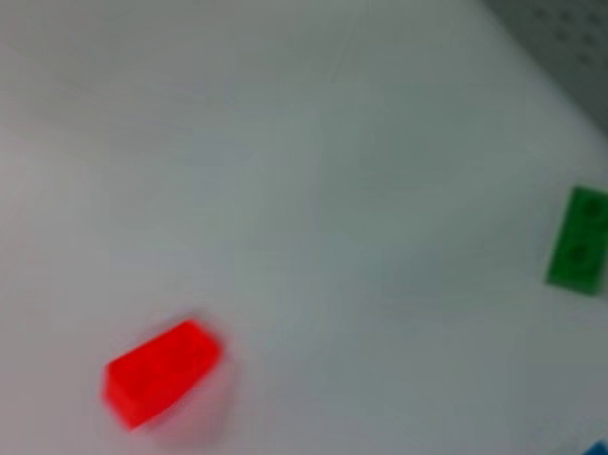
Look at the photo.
> Length of the red block at 149,377? Roughly is fine.
Around 4 centimeters, longest side.
> How much jaw opening does the red block at 149,377 require? Roughly is fine.
roughly 2 centimeters
> What's the depth of the red block at 149,377 in this frame? Roughly is fine.
Estimated at 24 centimeters.
